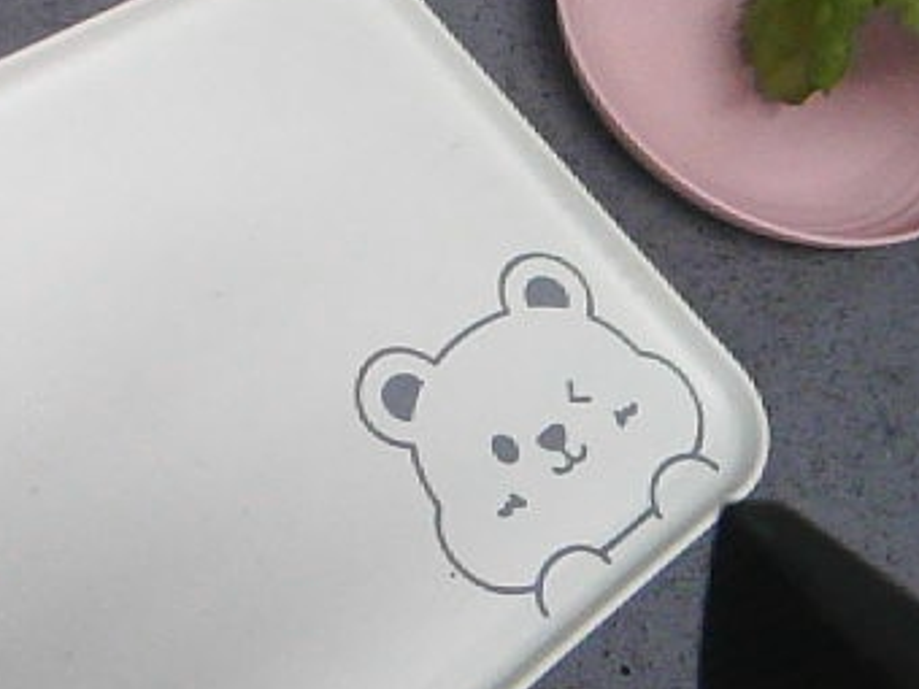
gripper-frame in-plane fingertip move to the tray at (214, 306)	35 millimetres left, 101 millimetres down
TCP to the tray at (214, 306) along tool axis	306 millimetres
